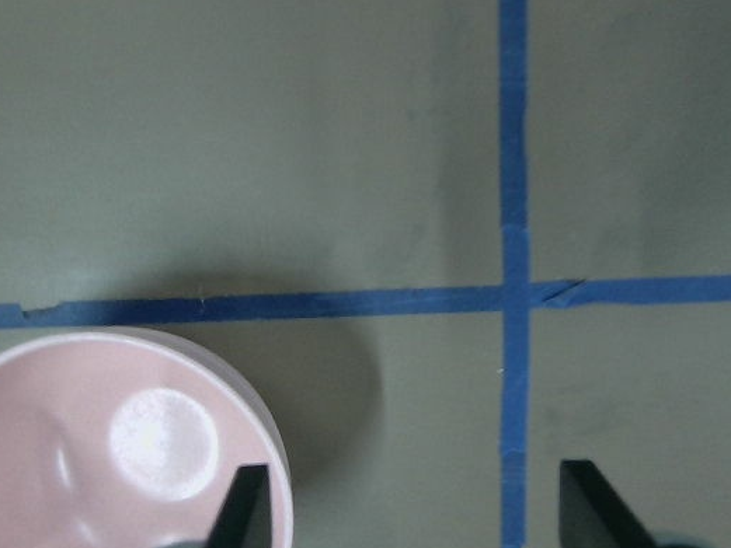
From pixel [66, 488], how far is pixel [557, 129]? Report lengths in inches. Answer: Pixel [66, 488] and pixel [557, 129] sit about 9 in from each other.
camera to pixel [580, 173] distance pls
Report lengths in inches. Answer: Seen from the camera, pixel [580, 173] lies at a depth of 9 in.
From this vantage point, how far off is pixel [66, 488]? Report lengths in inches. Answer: The distance between the camera and pixel [66, 488] comes out to 10 in.
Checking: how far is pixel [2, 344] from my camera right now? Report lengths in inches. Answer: The distance between the camera and pixel [2, 344] comes out to 10 in.
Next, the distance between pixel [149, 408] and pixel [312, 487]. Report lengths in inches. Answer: The segment joining pixel [149, 408] and pixel [312, 487] has a length of 3 in.
